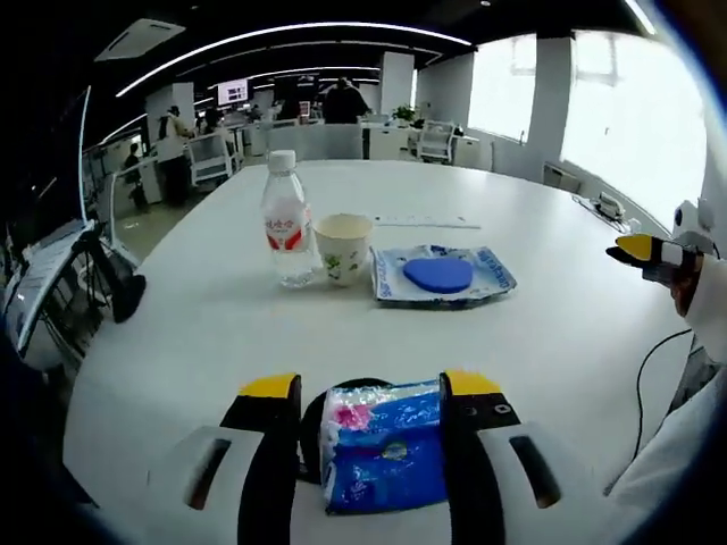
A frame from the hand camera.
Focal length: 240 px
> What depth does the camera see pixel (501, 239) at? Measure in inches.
About 18.2 inches
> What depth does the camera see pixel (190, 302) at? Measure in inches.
About 10.7 inches
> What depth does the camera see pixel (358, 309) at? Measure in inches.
About 11.5 inches
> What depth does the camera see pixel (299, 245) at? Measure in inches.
About 10.7 inches
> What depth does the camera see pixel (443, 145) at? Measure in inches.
About 114.1 inches
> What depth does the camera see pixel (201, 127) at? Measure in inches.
About 74.7 inches
